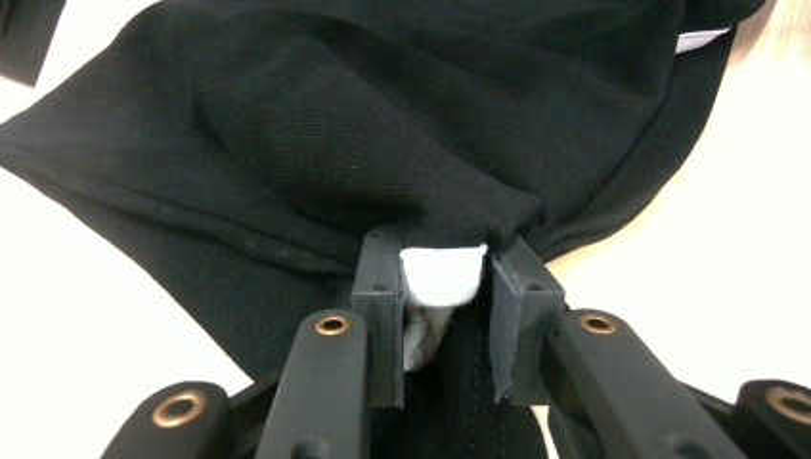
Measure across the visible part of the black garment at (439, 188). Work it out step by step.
Real size ≈ 19.0 cm
Endpoints: (41, 188), (658, 188)
Apparent size = 658 - 41 = 617 px
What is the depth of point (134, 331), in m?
0.115
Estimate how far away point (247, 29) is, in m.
0.134
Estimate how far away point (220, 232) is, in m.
0.115
